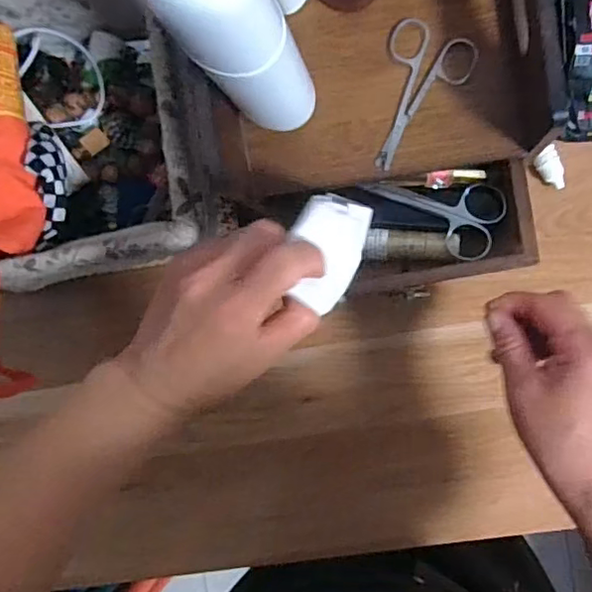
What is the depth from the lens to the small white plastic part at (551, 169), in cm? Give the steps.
Edges: (546, 146), (560, 190)
True size across the line of sight ≈ 3.8 cm
Size in pixels = √((560 − 546)² + (190 − 146)²) = 46 px
Focal length ≈ 570 px
Depth = focal length × true size ÷ size in pixels = 570 × 3.8 ÷ 46 = 47.1 cm
